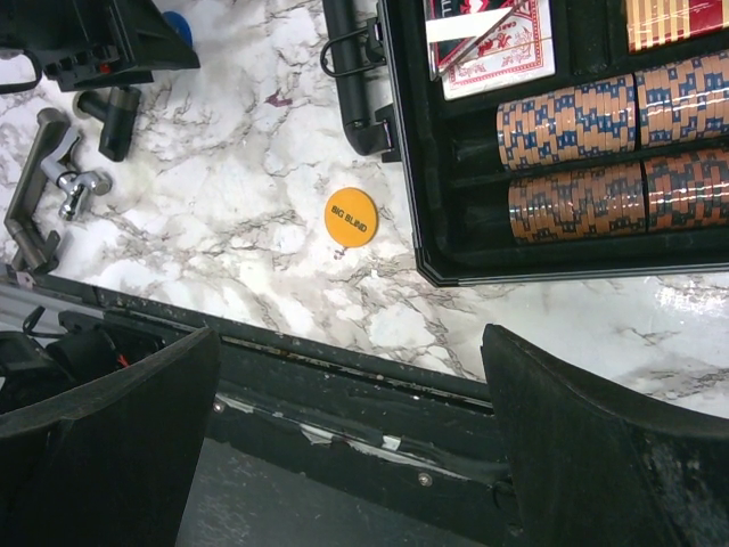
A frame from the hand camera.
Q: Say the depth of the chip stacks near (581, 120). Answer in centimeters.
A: Its depth is about 23.1 centimeters.
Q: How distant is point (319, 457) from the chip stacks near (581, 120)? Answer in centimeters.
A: ~37.0 centimeters
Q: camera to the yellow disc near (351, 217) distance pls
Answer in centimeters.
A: Depth: 35.8 centimeters.
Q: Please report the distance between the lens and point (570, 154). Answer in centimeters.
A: 24.4 centimeters.
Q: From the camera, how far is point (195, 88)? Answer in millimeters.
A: Close to 406 millimeters.
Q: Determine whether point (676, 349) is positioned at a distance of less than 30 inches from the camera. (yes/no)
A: yes
